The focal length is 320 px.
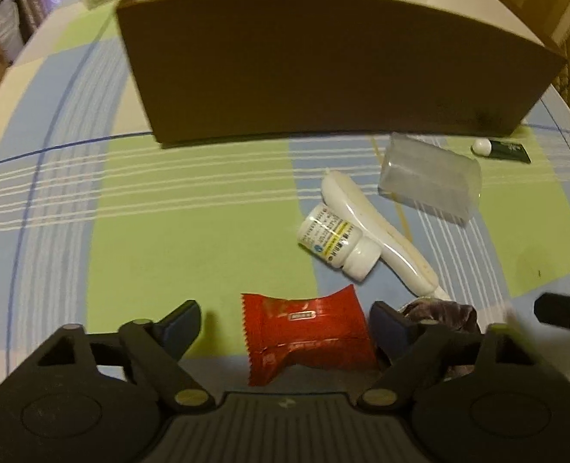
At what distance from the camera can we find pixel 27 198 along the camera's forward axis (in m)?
0.201

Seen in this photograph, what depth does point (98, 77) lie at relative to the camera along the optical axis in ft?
0.857

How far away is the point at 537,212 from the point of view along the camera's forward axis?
0.752 ft

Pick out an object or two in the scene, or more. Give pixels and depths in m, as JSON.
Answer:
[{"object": "red snack packet", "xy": [308, 335], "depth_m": 0.158}]

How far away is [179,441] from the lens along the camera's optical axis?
0.153ft

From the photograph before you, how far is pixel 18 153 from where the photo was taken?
0.217 meters

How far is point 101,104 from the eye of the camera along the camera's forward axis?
24.6 cm

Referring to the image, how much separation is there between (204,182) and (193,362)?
4.78 inches

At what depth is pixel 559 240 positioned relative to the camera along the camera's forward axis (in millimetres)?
218

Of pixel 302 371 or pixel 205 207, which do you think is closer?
pixel 302 371

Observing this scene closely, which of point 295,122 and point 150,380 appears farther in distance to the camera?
point 295,122

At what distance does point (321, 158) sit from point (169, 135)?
0.114m

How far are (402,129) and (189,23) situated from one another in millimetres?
186

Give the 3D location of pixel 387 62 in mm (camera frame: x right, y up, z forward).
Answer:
(66, 109, 179)

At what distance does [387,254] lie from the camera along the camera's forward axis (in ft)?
0.620

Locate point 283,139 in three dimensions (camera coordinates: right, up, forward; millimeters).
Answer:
(-2, 71, 241)

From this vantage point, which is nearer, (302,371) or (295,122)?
(302,371)

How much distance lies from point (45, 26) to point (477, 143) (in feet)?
1.982
